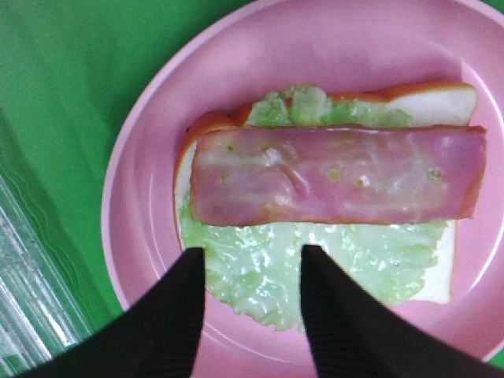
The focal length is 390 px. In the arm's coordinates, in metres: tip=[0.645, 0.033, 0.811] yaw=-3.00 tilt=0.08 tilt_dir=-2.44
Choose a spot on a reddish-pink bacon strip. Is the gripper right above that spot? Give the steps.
Reddish-pink bacon strip: at (349, 173)
Where the gripper would land: (241, 214)
Gap right in the image ≈ 0.044 m
Gap up in the image ≈ 0.018 m
Image right, in the arm's axes = (cos(yaw), sin(yaw)) = (cos(-3.00), sin(-3.00)) = (-0.990, -0.141)
Image up, in the arm's axes = (-sin(yaw), cos(yaw)) = (0.141, -0.990)
Move = gap right * image right + gap up * image up = 0.044 * (-0.990, -0.141) + 0.018 * (0.141, -0.990) = (-0.041, -0.024) m
New position = tip + move = (0.645, 0.033) + (-0.041, -0.024) = (0.604, 0.009) m
Distance to move = sqrt((-0.041)^2 + (-0.024)^2) = 0.048 m
Lined up (within 0.02 m)? 0.048 >= 0.02, so no
